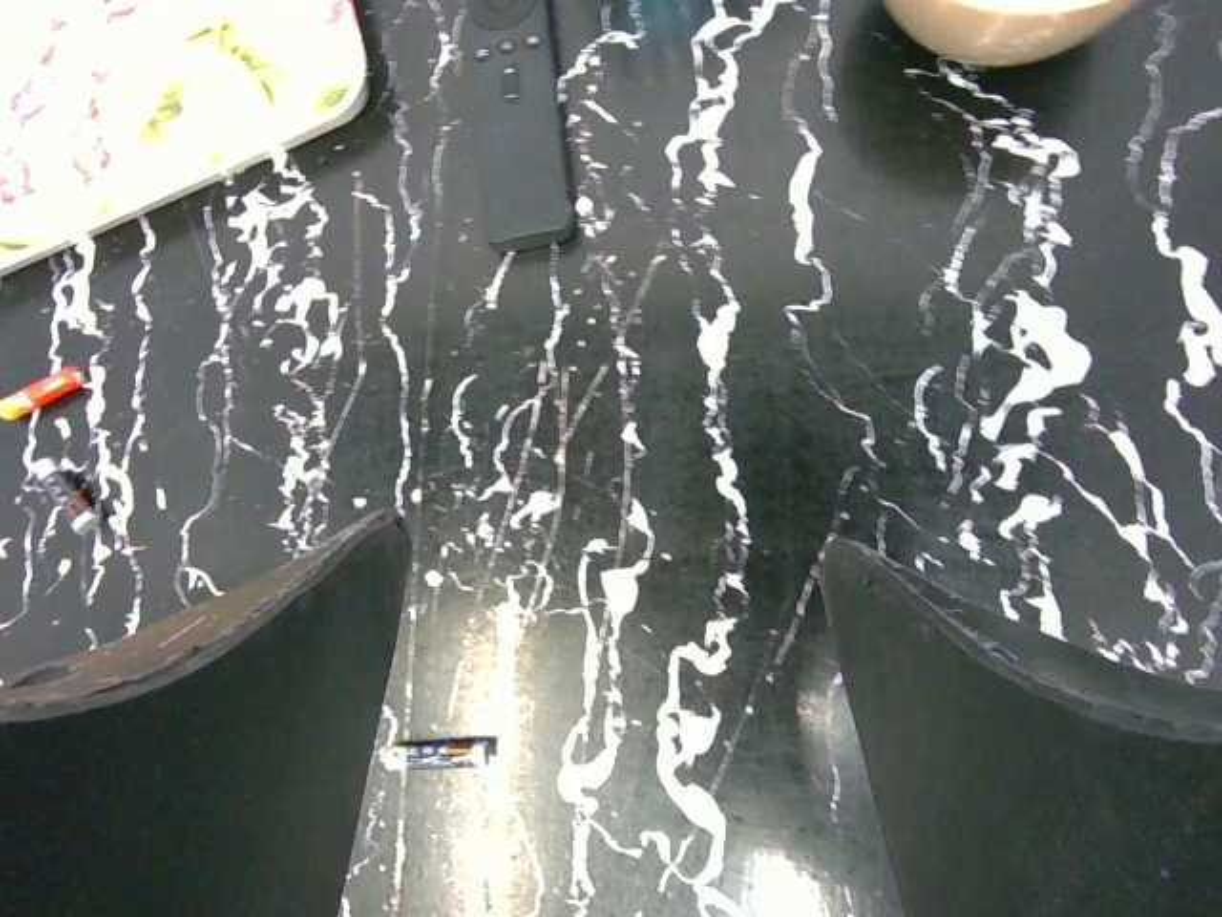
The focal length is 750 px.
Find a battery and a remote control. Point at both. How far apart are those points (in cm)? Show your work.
Battery: at (52, 478), depth: about 34.9 cm
Remote control: at (510, 48), depth: about 33.4 cm
Gap across the image: about 29.2 cm
Depth gap = 34.9 - 33.4 = 1.5 cm
Total distance = sqrt(gap across the image^2 + depth gap^2) = sqrt(29.2^2 + 1.5^2) = 29.2 cm
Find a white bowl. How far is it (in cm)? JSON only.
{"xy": [995, 33], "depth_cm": 25.4}
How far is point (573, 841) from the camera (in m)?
0.291
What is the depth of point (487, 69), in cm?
33.6
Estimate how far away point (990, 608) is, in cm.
27.4
